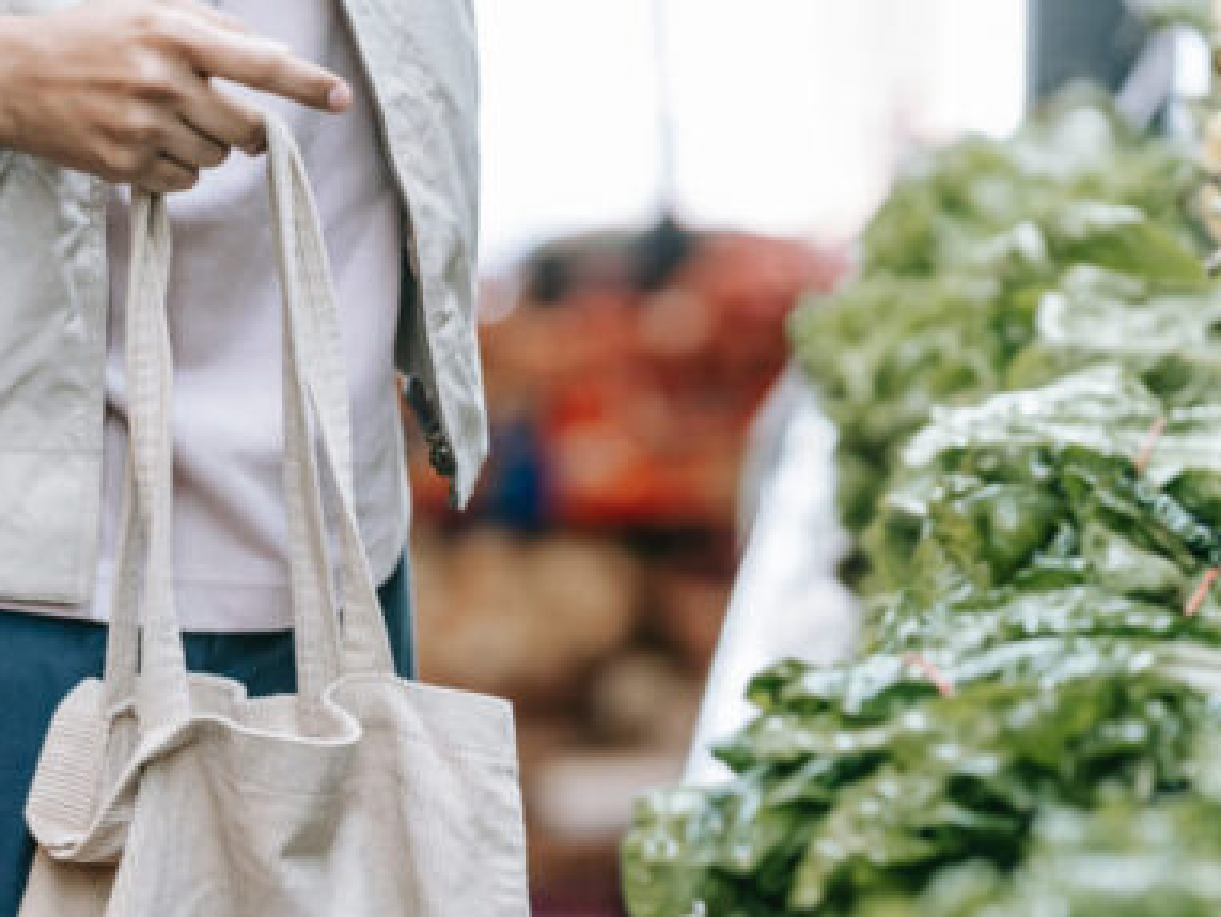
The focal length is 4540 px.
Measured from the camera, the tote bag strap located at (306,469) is 2.35 m away.
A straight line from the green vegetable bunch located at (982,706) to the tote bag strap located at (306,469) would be 0.51 m long.
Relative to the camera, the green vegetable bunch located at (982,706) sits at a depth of 1.95 m.
